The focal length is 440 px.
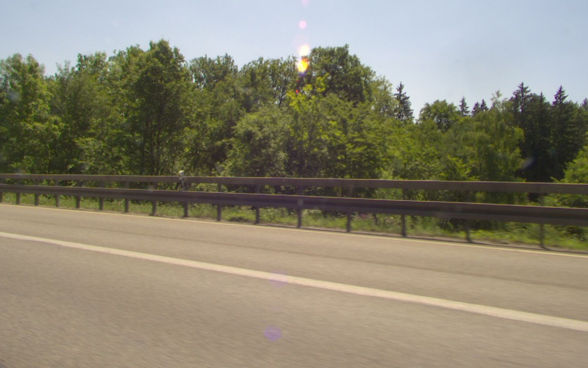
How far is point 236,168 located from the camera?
23.2 m

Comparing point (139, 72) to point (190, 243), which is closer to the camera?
point (190, 243)

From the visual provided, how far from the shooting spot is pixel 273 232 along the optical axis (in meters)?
9.84

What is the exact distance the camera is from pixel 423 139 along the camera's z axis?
39.2 m

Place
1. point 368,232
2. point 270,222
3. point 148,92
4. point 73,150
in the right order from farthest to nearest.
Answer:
point 73,150 → point 148,92 → point 270,222 → point 368,232

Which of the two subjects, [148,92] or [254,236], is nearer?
[254,236]

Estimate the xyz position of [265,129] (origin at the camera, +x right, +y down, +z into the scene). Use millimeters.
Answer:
(-1300, -2410, 19978)

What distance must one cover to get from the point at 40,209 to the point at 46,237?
6618 millimetres

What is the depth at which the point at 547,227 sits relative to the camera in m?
8.71

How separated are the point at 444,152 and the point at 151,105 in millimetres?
21883

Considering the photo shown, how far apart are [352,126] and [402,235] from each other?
12.8 meters

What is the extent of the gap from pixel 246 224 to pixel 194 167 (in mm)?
13986

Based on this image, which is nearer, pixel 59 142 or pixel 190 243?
pixel 190 243

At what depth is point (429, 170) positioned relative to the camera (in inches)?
1540

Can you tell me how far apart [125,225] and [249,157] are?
421 inches

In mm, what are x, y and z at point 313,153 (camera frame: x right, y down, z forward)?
(919, -1366, 20188)

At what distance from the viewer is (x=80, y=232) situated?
979cm

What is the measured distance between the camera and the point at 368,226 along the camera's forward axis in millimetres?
11142

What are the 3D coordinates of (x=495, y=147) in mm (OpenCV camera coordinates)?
(14946, -2639, 32733)

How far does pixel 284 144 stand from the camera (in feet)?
74.4

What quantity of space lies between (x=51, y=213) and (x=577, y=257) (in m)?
13.8

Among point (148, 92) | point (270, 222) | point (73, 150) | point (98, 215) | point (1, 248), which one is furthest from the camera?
point (73, 150)

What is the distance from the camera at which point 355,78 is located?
139 feet
